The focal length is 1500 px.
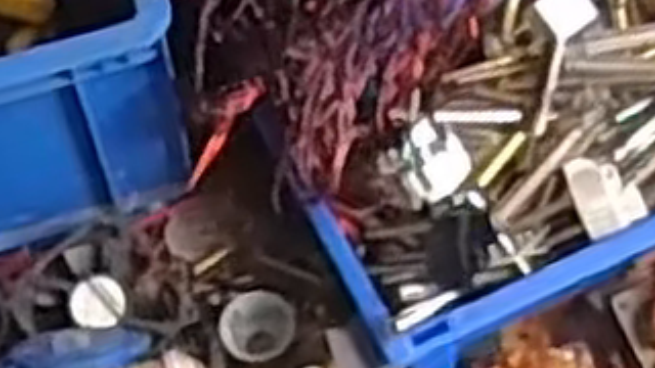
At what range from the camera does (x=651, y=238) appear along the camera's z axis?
2.728 ft

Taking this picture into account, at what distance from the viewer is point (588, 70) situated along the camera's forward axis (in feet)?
2.830

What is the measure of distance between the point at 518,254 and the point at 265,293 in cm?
15.2

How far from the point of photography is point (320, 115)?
0.827 m

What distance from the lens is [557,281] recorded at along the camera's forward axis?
827 millimetres

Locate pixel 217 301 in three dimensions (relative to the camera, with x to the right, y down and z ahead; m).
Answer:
(-0.064, 0.069, 0.891)

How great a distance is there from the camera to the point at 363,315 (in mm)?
805

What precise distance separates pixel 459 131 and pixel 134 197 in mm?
212

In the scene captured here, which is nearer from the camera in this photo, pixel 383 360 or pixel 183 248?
pixel 383 360

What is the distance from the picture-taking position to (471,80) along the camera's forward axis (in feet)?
2.860

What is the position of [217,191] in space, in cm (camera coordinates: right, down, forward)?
(-6.7, 0.4, 92.4)

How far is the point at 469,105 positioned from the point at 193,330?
0.205 metres

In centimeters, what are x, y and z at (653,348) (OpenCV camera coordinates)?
(18.1, 9.1, 82.9)

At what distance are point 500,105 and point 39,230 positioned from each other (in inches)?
11.15

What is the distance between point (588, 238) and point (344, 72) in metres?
0.164

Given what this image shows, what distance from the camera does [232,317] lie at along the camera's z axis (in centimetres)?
88.4

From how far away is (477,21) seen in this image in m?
0.884

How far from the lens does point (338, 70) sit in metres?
0.829

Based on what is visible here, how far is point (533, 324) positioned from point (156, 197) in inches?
9.57
